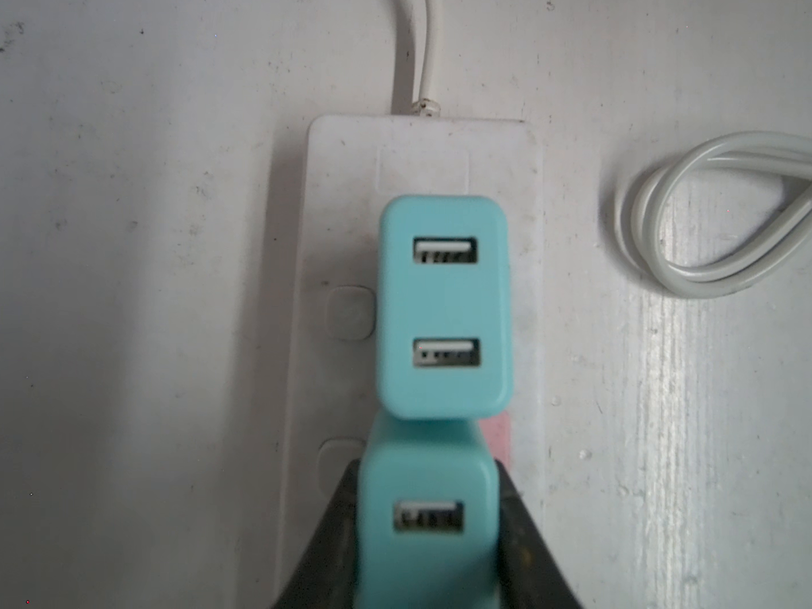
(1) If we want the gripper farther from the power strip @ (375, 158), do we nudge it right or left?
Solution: right
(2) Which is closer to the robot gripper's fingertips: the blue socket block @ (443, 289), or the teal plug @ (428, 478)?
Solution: the teal plug
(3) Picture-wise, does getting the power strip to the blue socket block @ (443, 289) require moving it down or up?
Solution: down
